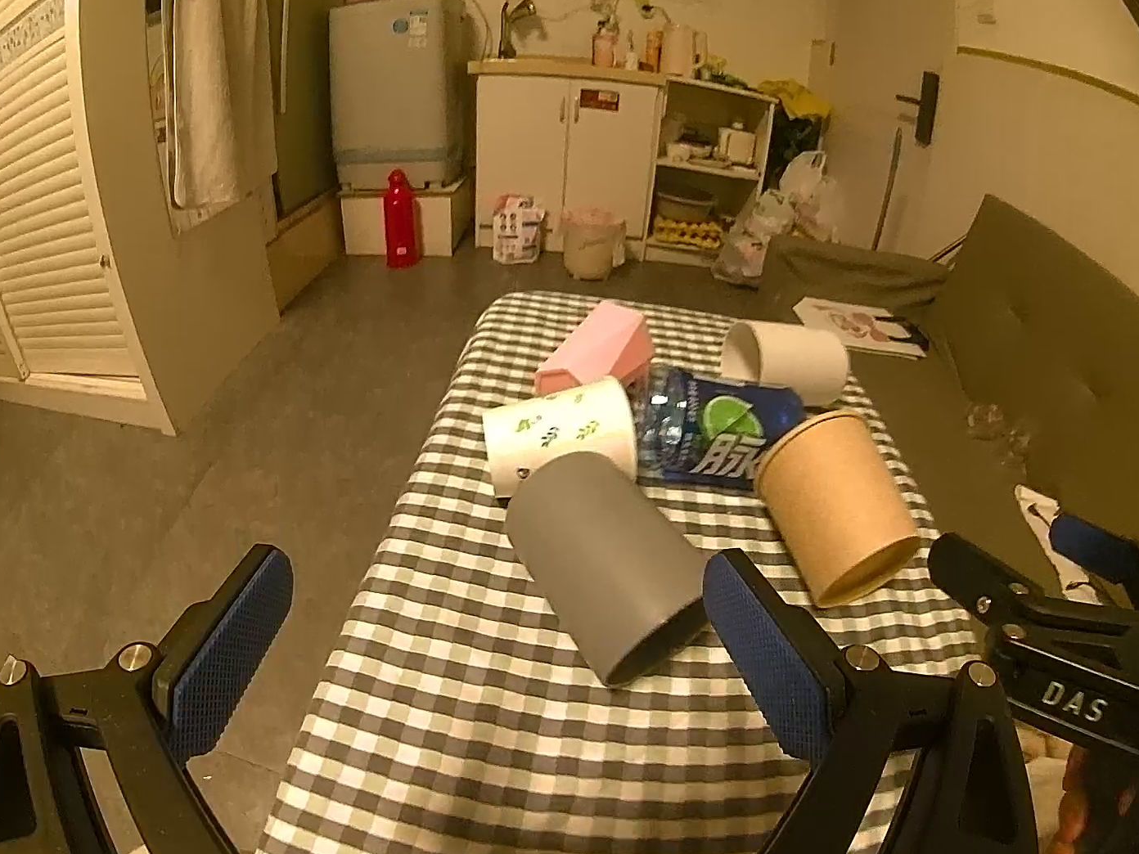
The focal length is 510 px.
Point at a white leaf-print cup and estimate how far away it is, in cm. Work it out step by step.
Location: (560, 433)
Edges: (486, 449), (634, 426)
Apparent span = sqrt((634 - 486)^2 + (449 - 426)^2) = 150 px
Physical span ≈ 8.3 cm
Depth = focal length * physical span / apparent span = 510 * 8.3 / 150 = 28.2 cm
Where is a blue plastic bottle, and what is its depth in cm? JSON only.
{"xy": [712, 433], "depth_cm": 28.3}
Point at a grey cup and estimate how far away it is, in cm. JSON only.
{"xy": [605, 568], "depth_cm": 19.8}
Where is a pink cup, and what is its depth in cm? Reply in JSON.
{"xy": [597, 347], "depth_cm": 35.4}
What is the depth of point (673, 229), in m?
1.950
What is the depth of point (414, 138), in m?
1.714
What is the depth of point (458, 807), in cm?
16.1
